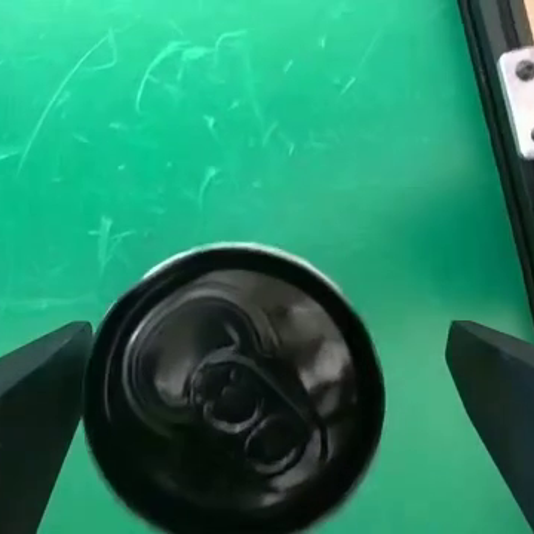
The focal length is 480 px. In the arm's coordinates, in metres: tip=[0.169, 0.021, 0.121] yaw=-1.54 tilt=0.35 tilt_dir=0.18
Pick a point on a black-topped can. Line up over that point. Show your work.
Black-topped can: at (238, 389)
Spot straight below the gripper: (285, 349)
Offset right in the picture: about -0.010 m
Offset up in the picture: about -0.003 m
Picture right, in the arm's axes = (cos(yaw), sin(yaw)) = (cos(-1.54), sin(-1.54)) = (0.031, -1.000)
Picture up, in the arm's axes = (-sin(yaw), cos(yaw)) = (1.000, 0.031)
Move = offset right * picture right + offset up * picture up = -0.010 * (0.031, -1.000) + (-0.003) * (1.000, 0.031) = (-0.003, 0.010) m
Goal = tip + move = (0.169, 0.021) + (-0.003, 0.010) = (0.166, 0.031) m
Distance to move = sqrt((-0.003)^2 + 0.010^2) = 0.010 m
Lined up before moving (within 0.02 m)? 0.010 < 0.02, so yes
